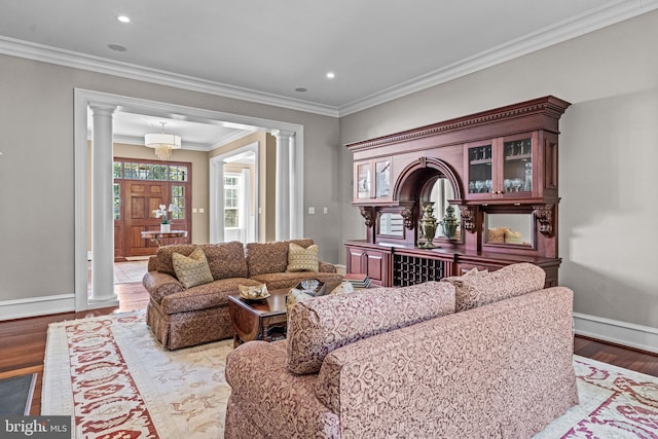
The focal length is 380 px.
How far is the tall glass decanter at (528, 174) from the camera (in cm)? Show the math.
Edges: (528, 161), (528, 191)
Actual size ≈ 28.1 cm
Size in the image = 191 - 161 = 30 px
Depth = focal length × actual size / size in the image = 380 × 28.1 / 30 = 355.9 cm
